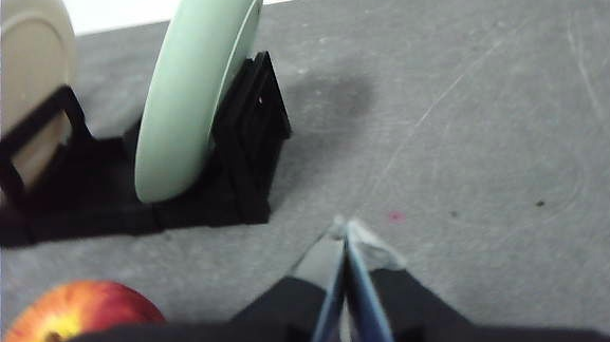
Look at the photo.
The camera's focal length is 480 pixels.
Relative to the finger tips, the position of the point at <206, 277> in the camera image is lower.
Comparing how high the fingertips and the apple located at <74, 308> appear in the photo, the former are higher.
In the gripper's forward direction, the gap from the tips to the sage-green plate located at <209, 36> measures 136 millimetres.
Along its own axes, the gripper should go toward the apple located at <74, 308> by 118 millimetres to the left and 71 millimetres down.
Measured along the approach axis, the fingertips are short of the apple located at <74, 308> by 53 millimetres.
